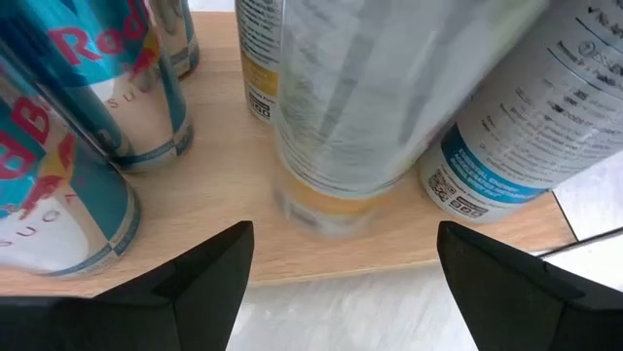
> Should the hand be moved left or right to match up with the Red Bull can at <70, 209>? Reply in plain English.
Pretty sure it's left.
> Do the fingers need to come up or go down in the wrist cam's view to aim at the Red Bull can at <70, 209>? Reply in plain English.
It has to go up to point at the Red Bull can at <70, 209>.
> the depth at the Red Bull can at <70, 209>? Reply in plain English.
It's roughly 4 inches from the lens.
